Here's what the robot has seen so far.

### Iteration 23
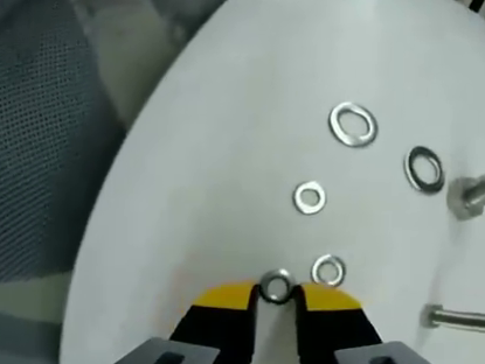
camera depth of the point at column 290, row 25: 7.8 inches.
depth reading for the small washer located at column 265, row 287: 4.8 inches.
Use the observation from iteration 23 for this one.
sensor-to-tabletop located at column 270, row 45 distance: 7.4 inches.

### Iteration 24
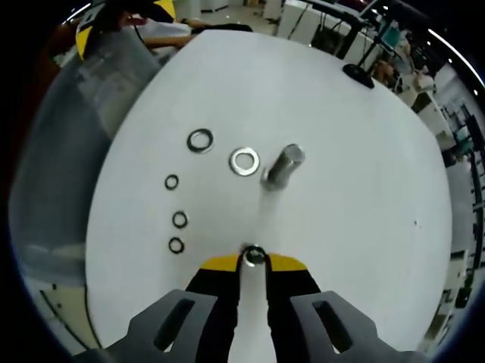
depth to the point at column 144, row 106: 7.9 inches.
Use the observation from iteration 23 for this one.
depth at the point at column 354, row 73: 6.7 inches.
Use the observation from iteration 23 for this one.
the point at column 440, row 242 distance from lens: 4.7 inches.

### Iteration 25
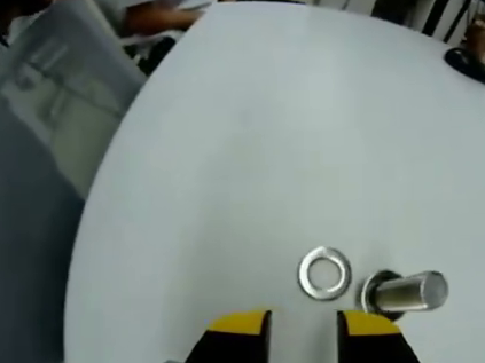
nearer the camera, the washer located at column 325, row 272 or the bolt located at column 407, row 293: The bolt.
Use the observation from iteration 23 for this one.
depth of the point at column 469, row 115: 5.9 inches.

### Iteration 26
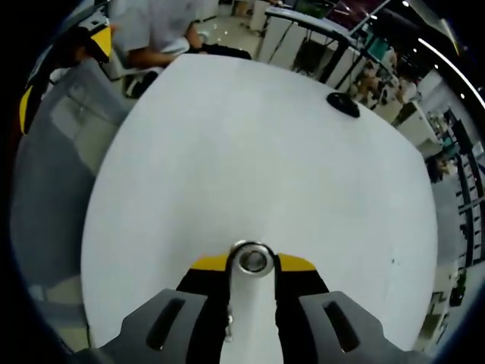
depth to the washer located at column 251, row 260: 5.0 inches.
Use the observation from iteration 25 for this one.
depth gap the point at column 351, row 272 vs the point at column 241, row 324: 2.2 inches.
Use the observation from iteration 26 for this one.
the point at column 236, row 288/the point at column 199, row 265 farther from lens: The point at column 236, row 288.
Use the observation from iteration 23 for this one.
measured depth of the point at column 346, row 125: 6.1 inches.
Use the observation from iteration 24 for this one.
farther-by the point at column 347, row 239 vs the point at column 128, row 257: 1.3 inches.
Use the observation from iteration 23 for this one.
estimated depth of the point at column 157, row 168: 6.1 inches.
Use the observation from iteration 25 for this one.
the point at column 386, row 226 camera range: 6.0 inches.
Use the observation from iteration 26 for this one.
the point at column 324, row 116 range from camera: 12.0 inches.
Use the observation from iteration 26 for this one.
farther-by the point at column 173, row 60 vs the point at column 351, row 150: 6.9 inches.
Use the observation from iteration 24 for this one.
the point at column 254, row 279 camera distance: 5.9 inches.
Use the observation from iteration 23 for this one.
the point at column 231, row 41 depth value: 7.6 inches.
